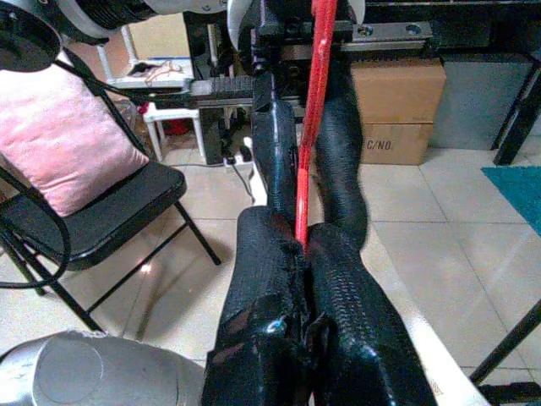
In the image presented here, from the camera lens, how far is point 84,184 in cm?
86.1

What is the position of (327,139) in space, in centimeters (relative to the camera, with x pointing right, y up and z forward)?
(2.0, 2.1, 11.9)

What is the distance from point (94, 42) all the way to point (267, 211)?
24.7 centimetres

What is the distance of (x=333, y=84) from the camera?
13.3 centimetres

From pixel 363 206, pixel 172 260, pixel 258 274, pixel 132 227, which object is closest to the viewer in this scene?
pixel 258 274

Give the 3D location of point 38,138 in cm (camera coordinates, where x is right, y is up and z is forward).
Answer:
(-55.9, 14.8, 80.7)

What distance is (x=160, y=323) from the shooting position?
1.021 metres

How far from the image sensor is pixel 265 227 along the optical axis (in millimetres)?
82

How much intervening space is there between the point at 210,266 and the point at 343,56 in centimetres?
110.6

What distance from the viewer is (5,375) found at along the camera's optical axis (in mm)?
263

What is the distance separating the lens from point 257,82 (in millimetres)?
150

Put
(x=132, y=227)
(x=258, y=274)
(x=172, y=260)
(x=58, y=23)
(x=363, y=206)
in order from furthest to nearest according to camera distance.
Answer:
(x=172, y=260)
(x=132, y=227)
(x=58, y=23)
(x=363, y=206)
(x=258, y=274)

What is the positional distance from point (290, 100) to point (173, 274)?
1.111 metres

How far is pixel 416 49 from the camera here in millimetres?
149

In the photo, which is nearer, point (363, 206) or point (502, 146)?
point (363, 206)

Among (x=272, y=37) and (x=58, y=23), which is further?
(x=58, y=23)

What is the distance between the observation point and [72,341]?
295 millimetres

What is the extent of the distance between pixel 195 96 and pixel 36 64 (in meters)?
0.149

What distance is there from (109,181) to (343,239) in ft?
3.102

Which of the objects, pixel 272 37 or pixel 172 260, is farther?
pixel 172 260

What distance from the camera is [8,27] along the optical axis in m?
0.228

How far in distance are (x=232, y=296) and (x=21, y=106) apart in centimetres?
95.5

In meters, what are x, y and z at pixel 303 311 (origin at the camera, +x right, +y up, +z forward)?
(0.006, -0.021, 0.063)
